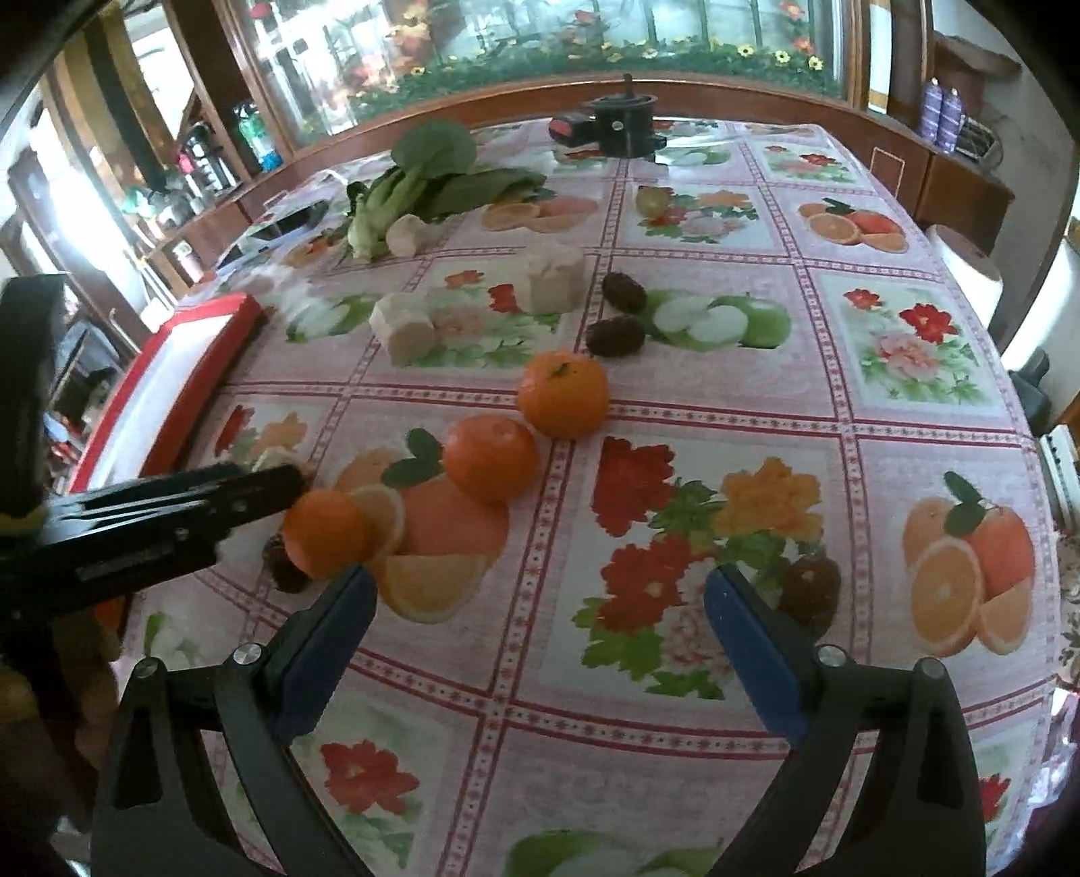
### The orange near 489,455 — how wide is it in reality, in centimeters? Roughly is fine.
Just about 4 centimeters.

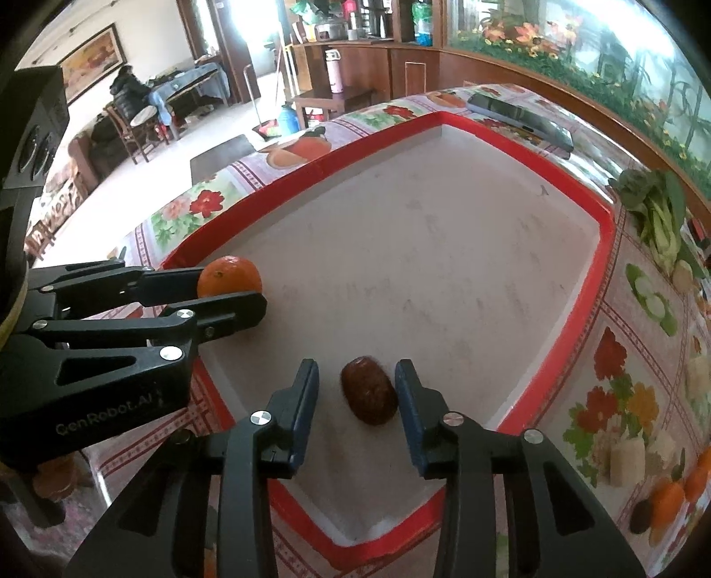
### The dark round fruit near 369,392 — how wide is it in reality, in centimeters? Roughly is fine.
Just about 2 centimeters.

